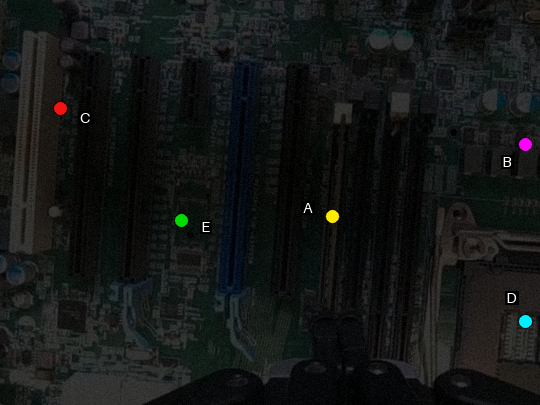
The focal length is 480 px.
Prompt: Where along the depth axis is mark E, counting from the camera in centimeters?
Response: 19.8 centimeters

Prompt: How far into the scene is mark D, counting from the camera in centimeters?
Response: 18.4 centimeters

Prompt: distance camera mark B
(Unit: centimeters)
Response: 18.3 centimeters

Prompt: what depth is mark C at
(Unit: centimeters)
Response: 19.9 centimeters

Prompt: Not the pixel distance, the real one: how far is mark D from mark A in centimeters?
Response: 8.7 centimeters

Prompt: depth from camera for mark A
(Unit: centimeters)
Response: 18.9 centimeters

